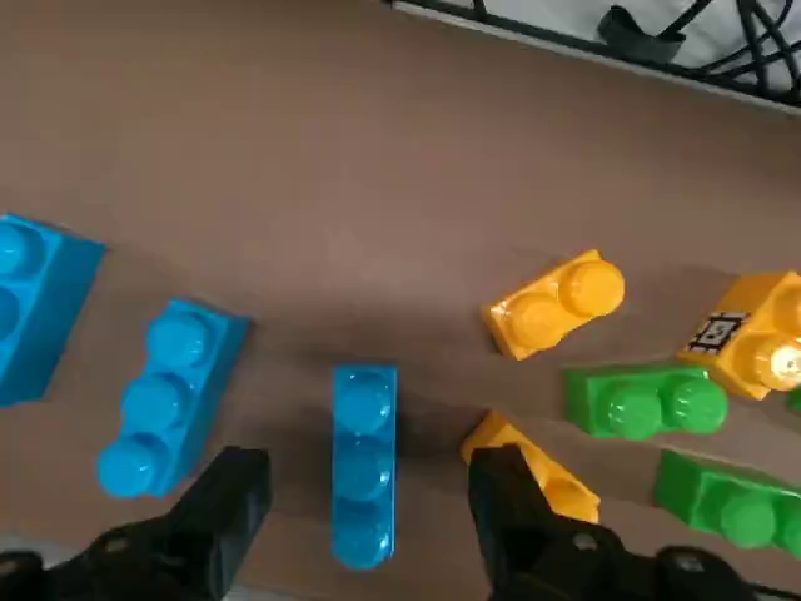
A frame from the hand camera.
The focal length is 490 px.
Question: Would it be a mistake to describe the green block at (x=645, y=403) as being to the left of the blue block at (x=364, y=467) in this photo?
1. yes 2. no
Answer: 1

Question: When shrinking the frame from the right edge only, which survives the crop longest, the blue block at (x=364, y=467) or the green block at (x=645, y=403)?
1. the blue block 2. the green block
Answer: 1

